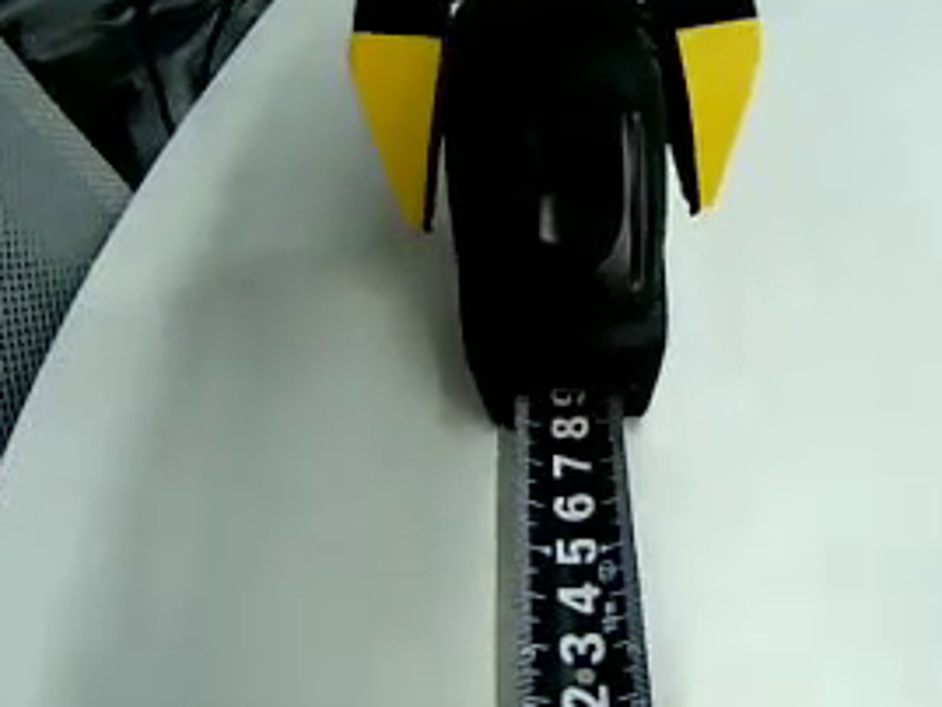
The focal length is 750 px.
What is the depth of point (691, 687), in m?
0.132
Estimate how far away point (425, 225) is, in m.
0.173
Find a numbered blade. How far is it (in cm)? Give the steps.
Pixel: (583, 652)
Edge pixels: (519, 611), (638, 606)
Size in pixels = sqrt((638 - 519)^2 + (611 - 606)^2) = 119 px
Real size ≈ 2.2 cm
Distance from the camera = focal length * real size / size in pixels = 750 * 2.2 / 119 = 13.9 cm
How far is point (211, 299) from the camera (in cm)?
20.8
